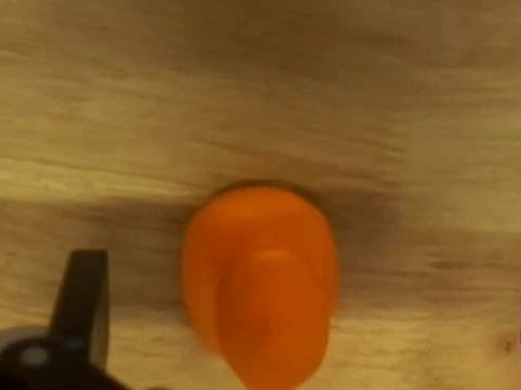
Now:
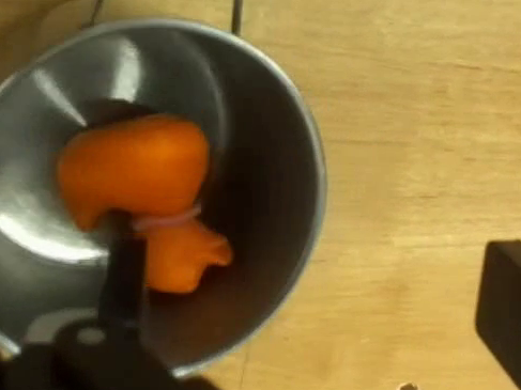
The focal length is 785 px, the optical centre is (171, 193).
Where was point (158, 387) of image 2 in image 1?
on the gripper
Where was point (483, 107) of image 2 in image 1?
out of view
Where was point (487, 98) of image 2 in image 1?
out of view
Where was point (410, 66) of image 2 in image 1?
out of view
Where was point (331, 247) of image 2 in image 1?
out of view
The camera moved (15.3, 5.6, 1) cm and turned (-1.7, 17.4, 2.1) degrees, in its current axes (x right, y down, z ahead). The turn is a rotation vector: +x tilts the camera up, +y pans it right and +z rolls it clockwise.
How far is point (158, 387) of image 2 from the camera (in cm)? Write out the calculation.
Match in image 1: it moves with the camera, so can't triangulate
Depth by eye ≈ 10.0 cm
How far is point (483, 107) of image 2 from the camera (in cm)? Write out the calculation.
Match in image 1: out of view, so can't triangulate
Depth by eye ≈ 28.8 cm
